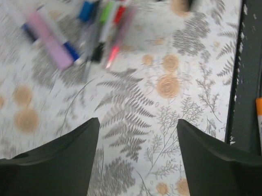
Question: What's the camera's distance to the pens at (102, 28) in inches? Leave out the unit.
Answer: 11.5

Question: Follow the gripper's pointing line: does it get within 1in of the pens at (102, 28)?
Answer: no

